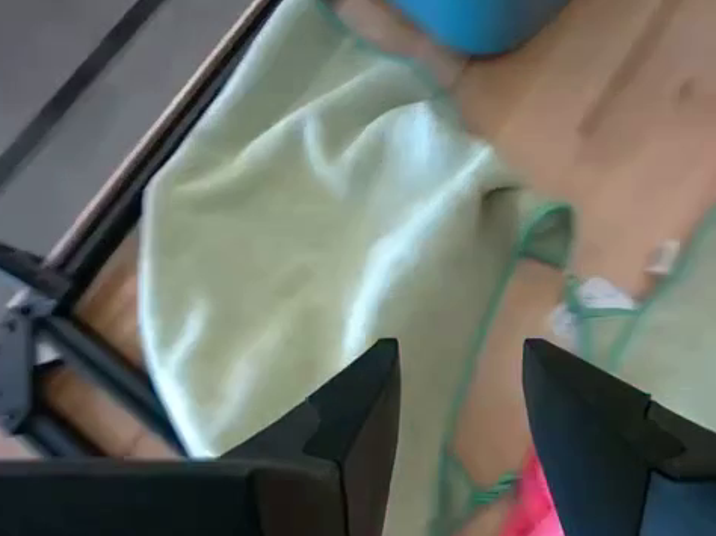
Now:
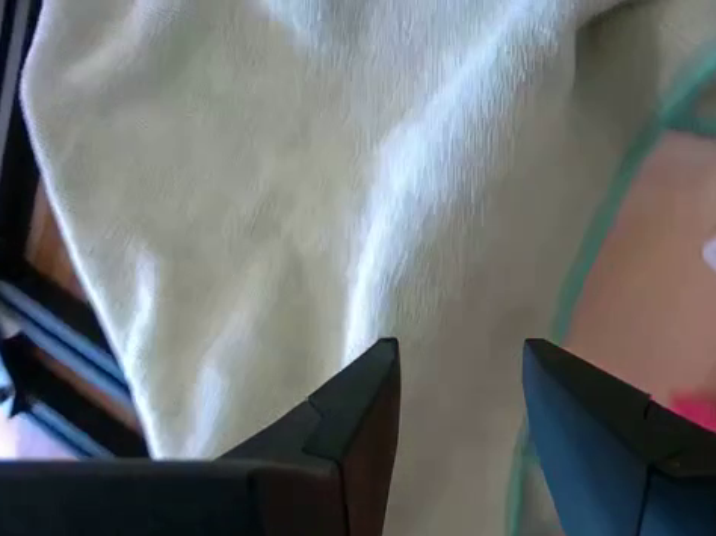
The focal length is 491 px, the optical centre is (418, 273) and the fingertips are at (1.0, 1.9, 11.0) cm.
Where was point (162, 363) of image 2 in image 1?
[200, 366]
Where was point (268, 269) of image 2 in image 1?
[288, 313]
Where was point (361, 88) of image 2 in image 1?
[363, 220]
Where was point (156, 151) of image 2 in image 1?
[221, 240]
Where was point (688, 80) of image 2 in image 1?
[528, 223]
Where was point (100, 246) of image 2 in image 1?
[168, 290]
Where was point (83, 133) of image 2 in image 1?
[180, 222]
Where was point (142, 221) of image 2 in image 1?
[205, 277]
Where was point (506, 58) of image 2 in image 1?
[449, 201]
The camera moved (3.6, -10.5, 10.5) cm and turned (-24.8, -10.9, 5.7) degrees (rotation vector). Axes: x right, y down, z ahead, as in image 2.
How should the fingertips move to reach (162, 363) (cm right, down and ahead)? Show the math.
Match in image 1: (200, 366)
Lens distortion: small
With the camera's turn undone = (200, 366) rotated by (24.8, 10.9, -5.7) degrees = (304, 166)
Shift in y = 166 − 363 = -197 px
Pixels from centre = 166 − 273 = -107 px
Depth = (focal length × move down − pixels from centre × move ahead) ÷ shift = (491 × (-10.5) − (-107) × 10.5) ÷ (-197) = (-5155.5 − (-1123.5)) ÷ (-197) = -4032 ÷ (-197) = 20.5 cm
Right of the camera = (x − centre x) × depth ÷ focal length = (162 − 418) × 20.5 ÷ 491 = -10.7 cm
Down from the camera = (y − centre y) × depth ÷ focal length = (363 − 273) × 20.5 ÷ 491 = 3.8 cm
Offset = (right, down, depth) − fingertips = (-10.7, 3.8, 20.5) − (1.0, 1.9, 11.0) = (-11.7, 1.9, 9.5) cm
Would closing now pinch that exact spot? no
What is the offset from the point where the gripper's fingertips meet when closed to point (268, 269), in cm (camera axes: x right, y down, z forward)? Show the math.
Match in image 1: (288, 313)
Lens distortion: small
With the camera's turn undone = (288, 313) rotated by (24.8, 10.9, -5.7) degrees = (375, 104)
Shift in y = 104 − 269 = -165 px
Pixels from centre = 104 − 273 = -169 px
Depth = (focal length × move down − pixels from centre × move ahead) ÷ shift = (491 × (-10.5) − (-169) × 10.5) ÷ (-165) = (-5155.5 − (-1774.5)) ÷ (-165) = -3381 ÷ (-165) = 20.5 cm
Right of the camera = (x − centre x) × depth ÷ focal length = (268 − 418) × 20.5 ÷ 491 = -6.3 cm
Down from the camera = (y − centre y) × depth ÷ focal length = (269 − 273) × 20.5 ÷ 491 = -0.2 cm
Offset = (right, down, depth) − fingertips = (-6.3, -0.2, 20.5) − (1.0, 1.9, 11.0) = (-7.3, -2.1, 9.5) cm
Would closing now pinch that exact spot? no
